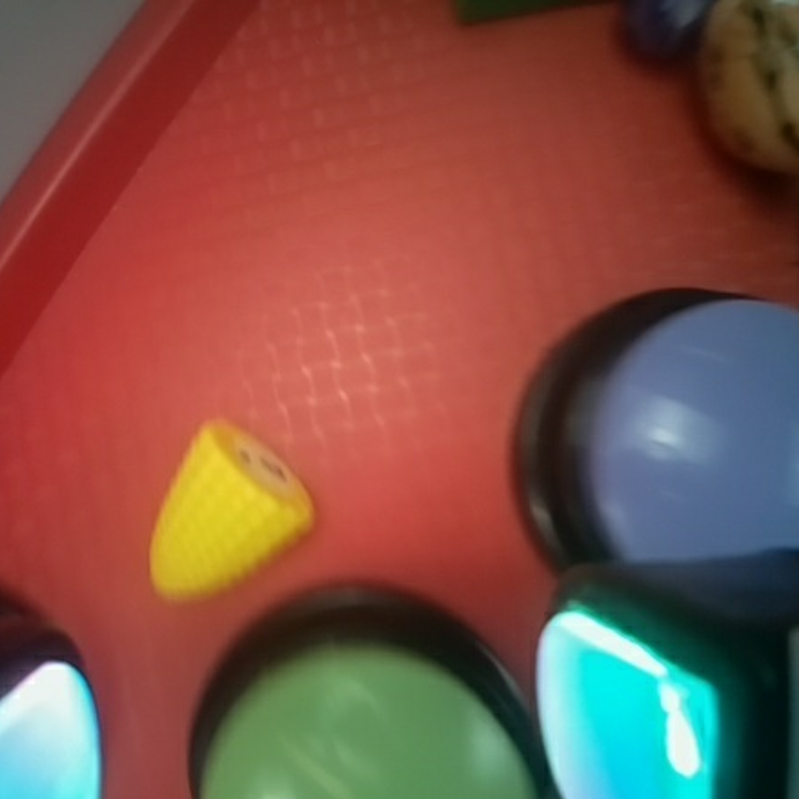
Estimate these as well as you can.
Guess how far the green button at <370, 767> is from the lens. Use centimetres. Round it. roughly 12 centimetres
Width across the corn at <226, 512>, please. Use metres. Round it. roughly 0.03 metres
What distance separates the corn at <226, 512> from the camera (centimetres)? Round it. roughly 14 centimetres
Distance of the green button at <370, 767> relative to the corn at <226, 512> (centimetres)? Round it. roughly 6 centimetres
